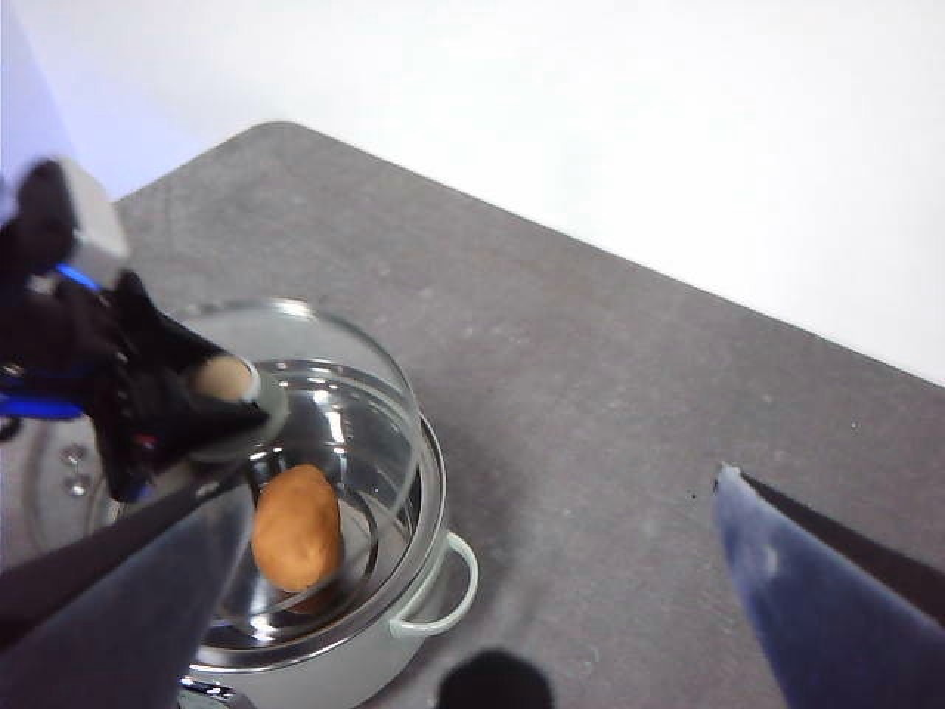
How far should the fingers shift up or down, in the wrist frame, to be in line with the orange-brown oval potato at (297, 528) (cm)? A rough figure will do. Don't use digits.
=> Down: twenty-one centimetres
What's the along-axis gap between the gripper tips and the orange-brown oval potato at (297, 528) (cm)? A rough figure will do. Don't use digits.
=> Twenty-eight centimetres
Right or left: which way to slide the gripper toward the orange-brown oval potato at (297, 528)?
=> Left
